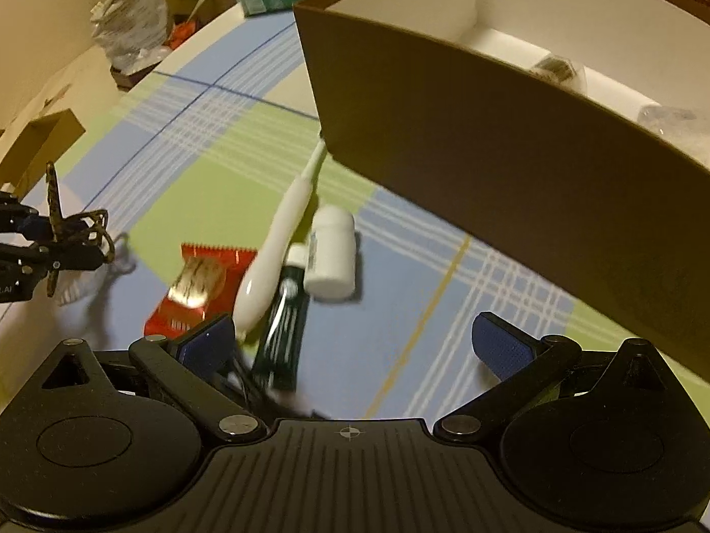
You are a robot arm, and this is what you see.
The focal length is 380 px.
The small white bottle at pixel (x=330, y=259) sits 196 millimetres from the camera.
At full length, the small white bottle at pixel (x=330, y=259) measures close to 54 millimetres.
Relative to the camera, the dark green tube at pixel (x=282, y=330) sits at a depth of 192 millimetres.
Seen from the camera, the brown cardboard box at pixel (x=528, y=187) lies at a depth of 159 millimetres.
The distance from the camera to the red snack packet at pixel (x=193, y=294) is 187 millimetres.
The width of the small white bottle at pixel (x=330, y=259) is 26 millimetres.
